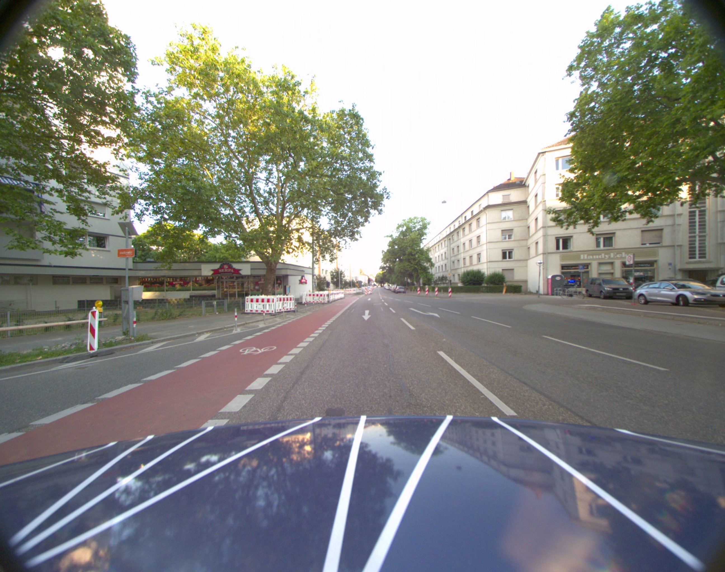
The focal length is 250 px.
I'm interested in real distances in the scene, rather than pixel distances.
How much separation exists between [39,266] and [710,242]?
5692 centimetres

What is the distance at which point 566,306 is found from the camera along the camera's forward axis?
16.0 metres

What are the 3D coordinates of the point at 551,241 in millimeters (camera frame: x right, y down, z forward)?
(21282, -5423, 28935)

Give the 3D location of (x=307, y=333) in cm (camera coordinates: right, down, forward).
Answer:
(-212, 167, 949)

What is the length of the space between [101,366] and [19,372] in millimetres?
1360

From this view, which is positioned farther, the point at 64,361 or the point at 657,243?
the point at 657,243

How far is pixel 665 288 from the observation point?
1427cm

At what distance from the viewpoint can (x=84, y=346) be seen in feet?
23.9

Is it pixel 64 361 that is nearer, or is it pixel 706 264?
pixel 64 361

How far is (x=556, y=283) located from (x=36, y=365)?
119 ft

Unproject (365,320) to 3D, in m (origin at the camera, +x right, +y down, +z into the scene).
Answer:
(0.08, 1.56, 12.60)

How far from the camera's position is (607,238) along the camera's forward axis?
1083 inches

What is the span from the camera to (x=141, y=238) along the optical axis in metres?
49.5

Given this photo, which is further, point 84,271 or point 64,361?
point 84,271

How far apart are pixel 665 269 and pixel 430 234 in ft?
122

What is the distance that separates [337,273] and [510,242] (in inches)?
1435

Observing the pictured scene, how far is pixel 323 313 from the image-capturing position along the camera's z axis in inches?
671

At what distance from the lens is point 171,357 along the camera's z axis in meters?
6.67

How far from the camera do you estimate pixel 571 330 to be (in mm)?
9048

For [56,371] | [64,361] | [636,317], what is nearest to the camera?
[56,371]

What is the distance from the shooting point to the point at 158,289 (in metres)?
24.5

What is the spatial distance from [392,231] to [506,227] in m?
22.8

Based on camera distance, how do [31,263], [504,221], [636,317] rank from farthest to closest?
[504,221]
[31,263]
[636,317]
